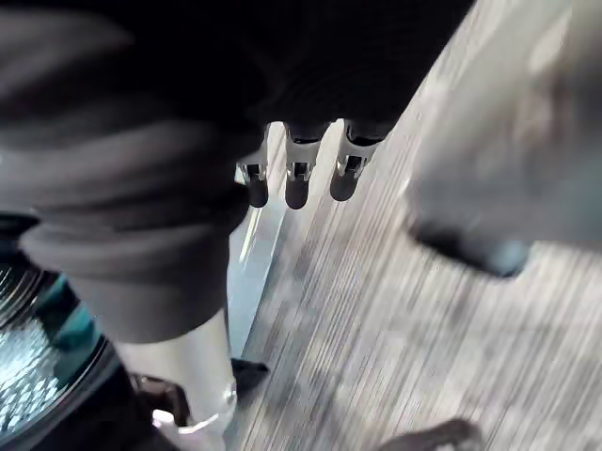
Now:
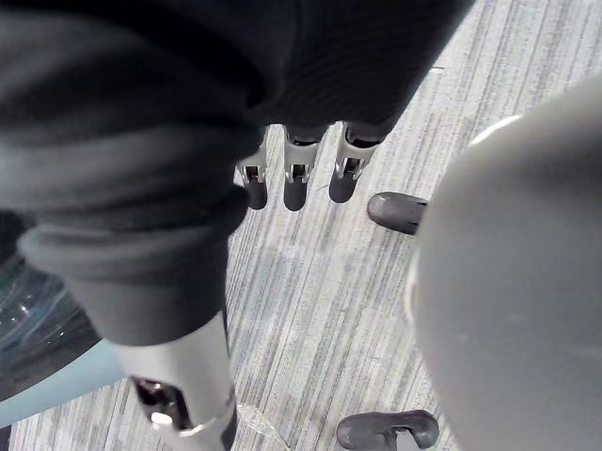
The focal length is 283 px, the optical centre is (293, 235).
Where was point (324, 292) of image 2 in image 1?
[437, 413]
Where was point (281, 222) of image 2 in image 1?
[382, 315]
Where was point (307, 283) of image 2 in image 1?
[413, 397]
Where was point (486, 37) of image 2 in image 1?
out of view
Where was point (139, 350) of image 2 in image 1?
on the gripper
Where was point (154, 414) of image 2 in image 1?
on the gripper
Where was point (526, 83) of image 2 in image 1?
out of view
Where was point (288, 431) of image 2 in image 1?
out of view
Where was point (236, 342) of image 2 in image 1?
out of view
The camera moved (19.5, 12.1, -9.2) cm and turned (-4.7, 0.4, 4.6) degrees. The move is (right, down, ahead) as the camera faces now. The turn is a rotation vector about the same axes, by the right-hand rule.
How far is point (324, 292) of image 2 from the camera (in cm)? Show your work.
Same point in image 1: (437, 413)
Lens distortion: small
Without the rotation = (437, 413) rotated by (4.7, -0.4, -4.6) degrees = (440, 370)
Disparity in x = 440 - 324 = 116 px
Pixels from centre = 440 - 293 = 147 px
Depth = (focal length * move right - pixels from centre * move ahead) / disparity = (283 * 19.5 - 147 * (-9.2)) / 116 = (5518.5 - (-1352.4)) / 116 = 6870.9 / 116 = 59.2 cm
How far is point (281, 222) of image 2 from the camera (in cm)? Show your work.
Same point in image 1: (382, 315)
Lens distortion: small
Without the rotation = (382, 315) rotated by (4.7, -0.4, -4.6) degrees = (383, 283)
Disparity in x = 383 - 281 = 102 px
Pixels from centre = 383 - 293 = 90 px
Depth = (focal length * move right - pixels from centre * move ahead) / disparity = (283 * 19.5 - 90 * (-9.2)) / 102 = (5518.5 - (-828)) / 102 = 6346.5 / 102 = 62.2 cm
